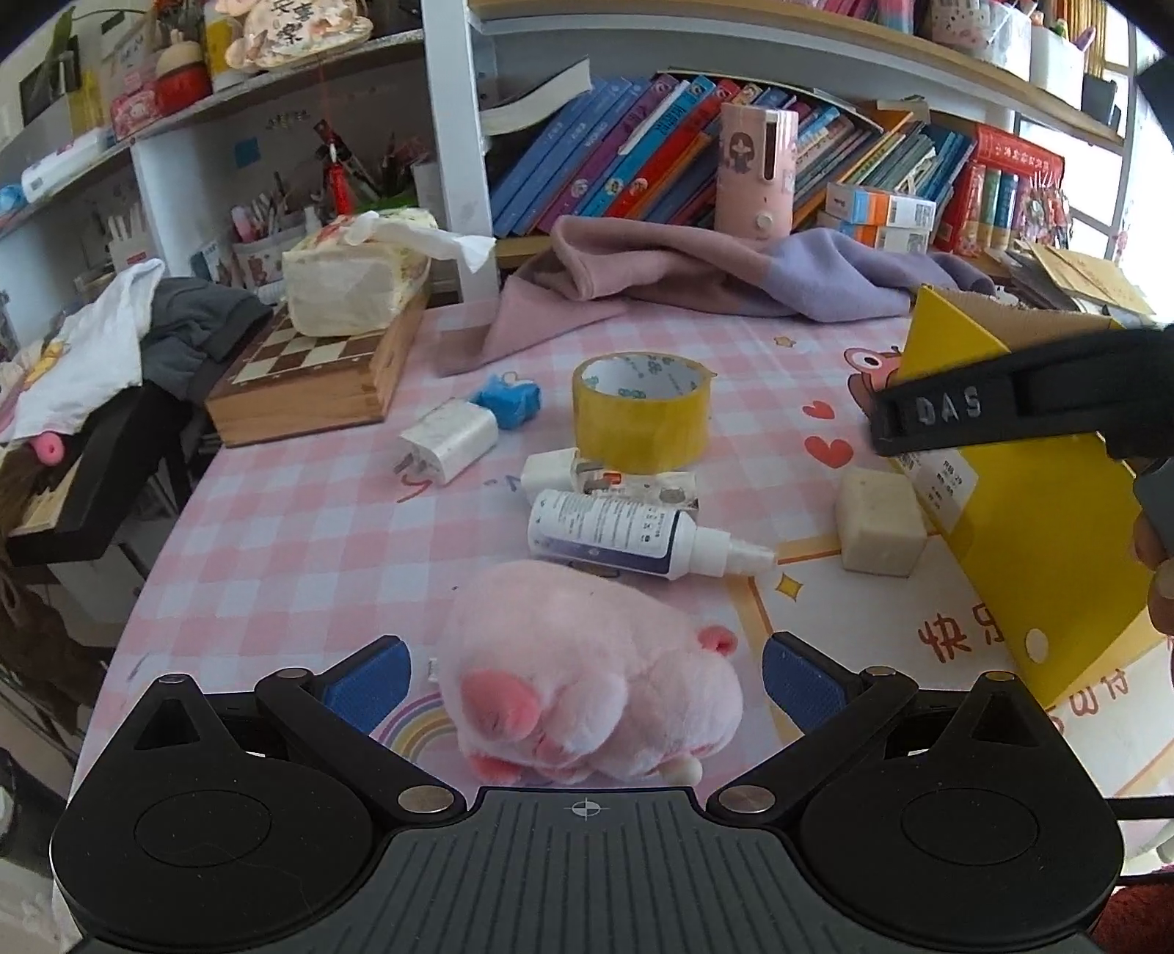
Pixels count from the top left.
A grasp on the white bottle seen at (x=609, y=531) requires a jaw opening of about 3.1 cm.
The cardboard box seen at (x=853, y=203) has a depth from the camera of 49.0 cm.
